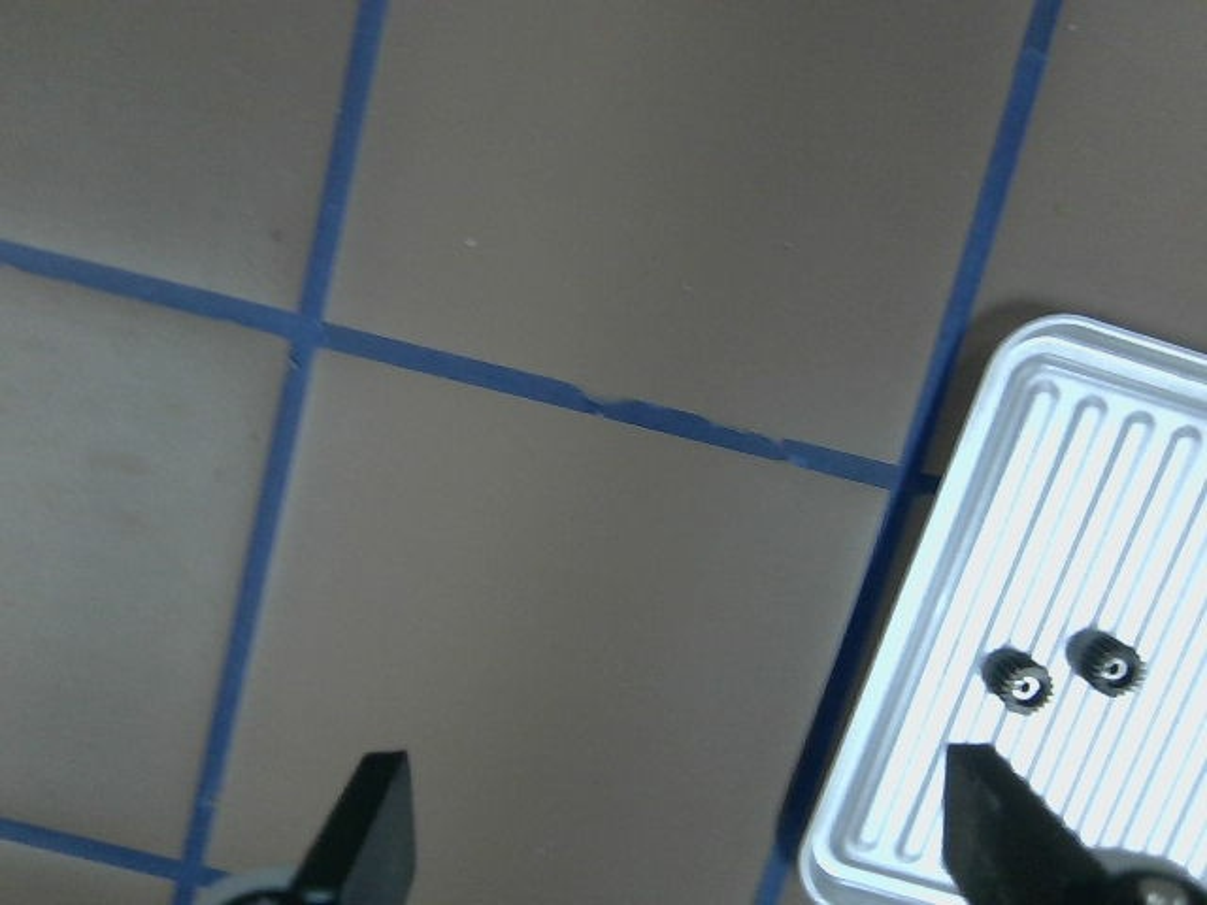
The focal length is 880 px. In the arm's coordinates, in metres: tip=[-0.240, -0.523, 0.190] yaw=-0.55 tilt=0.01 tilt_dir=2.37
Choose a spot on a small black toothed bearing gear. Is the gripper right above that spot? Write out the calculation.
Small black toothed bearing gear: at (1011, 674)
Going straight down, the gripper lands at: (641, 544)
Offset right in the picture ≈ 0.146 m
Offset up in the picture ≈ -0.054 m
Picture right, in the arm's axes = (cos(yaw), sin(yaw)) = (cos(-0.55), sin(-0.55)) = (0.853, -0.523)
Picture up, in the arm's axes = (-sin(yaw), cos(yaw)) = (0.523, 0.853)
Move = offset right × picture right + offset up × picture up = 0.146 × (0.853, -0.523) + (-0.054) × (0.523, 0.853) = (0.096, -0.122) m
Goal = tip + move = (-0.240, -0.523) + (0.096, -0.122) = (-0.144, -0.645) m
Length of the move = √(0.096² + (-0.122)²) = 0.155 m
Lined up (within 0.02 m)? 0.155 ≥ 0.02, so no
